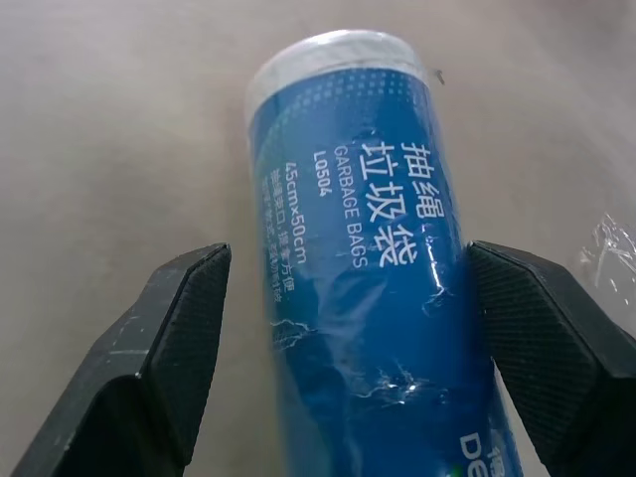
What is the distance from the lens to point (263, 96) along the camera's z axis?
0.343ft

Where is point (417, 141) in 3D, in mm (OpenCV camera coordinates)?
(25, -25, 97)

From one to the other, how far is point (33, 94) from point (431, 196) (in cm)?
11.3

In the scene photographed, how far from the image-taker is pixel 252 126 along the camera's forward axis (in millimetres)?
107

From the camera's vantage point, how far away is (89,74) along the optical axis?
11.8 centimetres

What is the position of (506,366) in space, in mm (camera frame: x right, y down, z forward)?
(40, 27, 82)

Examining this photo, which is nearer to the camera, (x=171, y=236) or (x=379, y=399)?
(x=379, y=399)

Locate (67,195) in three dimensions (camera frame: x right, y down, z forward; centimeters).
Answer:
(-6.7, -1.2, 10.4)

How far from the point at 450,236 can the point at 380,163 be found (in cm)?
2.4

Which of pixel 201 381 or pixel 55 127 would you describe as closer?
pixel 201 381

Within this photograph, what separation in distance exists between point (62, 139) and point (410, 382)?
4.34 inches

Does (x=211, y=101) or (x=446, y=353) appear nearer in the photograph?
(x=446, y=353)

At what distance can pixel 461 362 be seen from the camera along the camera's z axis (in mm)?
80

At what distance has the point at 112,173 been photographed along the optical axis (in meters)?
0.111

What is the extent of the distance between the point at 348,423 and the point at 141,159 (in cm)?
9.2

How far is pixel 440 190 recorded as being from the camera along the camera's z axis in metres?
0.097

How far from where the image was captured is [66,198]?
0.340 feet

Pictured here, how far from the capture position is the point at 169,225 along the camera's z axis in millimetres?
111

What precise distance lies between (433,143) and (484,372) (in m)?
0.058

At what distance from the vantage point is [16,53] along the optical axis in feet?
0.371
